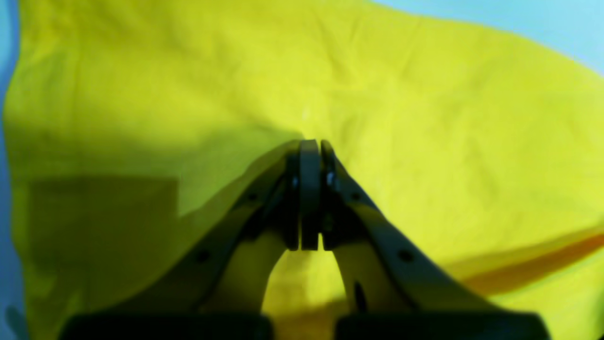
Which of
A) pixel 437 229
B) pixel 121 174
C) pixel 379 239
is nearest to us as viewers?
pixel 379 239

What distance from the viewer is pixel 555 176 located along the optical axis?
6.35 inches

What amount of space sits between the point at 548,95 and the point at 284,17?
164 millimetres

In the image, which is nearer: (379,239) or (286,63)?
(379,239)

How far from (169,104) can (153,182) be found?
1.42 inches

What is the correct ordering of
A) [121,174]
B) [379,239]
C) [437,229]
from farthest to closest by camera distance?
1. [437,229]
2. [121,174]
3. [379,239]

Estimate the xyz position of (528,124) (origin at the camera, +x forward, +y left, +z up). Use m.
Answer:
(0.154, -0.135, 0.029)

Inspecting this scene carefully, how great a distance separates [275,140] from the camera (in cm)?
12.7

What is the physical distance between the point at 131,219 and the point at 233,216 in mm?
68

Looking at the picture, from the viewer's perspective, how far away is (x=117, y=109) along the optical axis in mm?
111

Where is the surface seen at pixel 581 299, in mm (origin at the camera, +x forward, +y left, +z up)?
(174, -191, -89)

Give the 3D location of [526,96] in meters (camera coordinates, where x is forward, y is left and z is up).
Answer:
(0.152, -0.132, 0.046)

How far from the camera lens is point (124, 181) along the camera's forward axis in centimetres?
11.3

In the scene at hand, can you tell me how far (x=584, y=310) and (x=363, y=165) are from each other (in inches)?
7.77

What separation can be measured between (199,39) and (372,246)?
112 millimetres

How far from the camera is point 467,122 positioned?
147mm

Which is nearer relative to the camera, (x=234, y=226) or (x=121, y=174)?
(x=234, y=226)

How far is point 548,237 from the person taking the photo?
16.7cm

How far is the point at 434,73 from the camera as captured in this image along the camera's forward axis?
0.141 meters

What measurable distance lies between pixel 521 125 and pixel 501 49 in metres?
0.047

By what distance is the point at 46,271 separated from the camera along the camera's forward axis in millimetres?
109

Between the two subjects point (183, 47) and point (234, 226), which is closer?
point (234, 226)

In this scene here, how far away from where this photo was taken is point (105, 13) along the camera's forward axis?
0.346 ft
